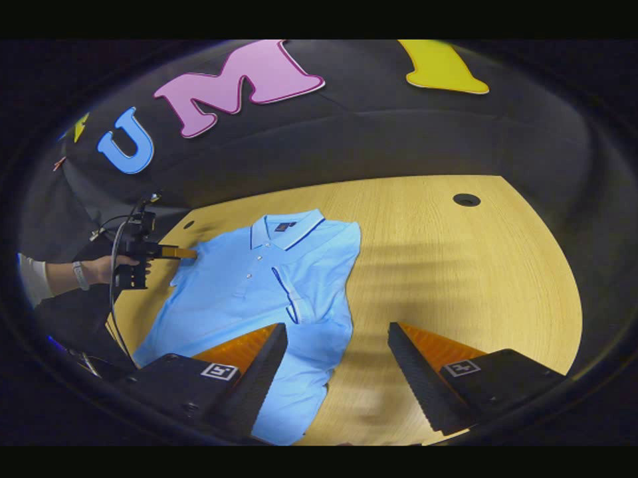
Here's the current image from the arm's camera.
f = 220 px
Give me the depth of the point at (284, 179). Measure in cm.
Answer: It's roughly 63.1 centimetres from the lens.
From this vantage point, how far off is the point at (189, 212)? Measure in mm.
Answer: Its depth is about 842 millimetres.
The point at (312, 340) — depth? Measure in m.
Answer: Close to 0.262 metres.
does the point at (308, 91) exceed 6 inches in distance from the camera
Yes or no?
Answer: yes
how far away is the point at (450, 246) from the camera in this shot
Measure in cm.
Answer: It's about 31.7 centimetres away.
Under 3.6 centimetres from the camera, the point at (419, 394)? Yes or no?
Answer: no
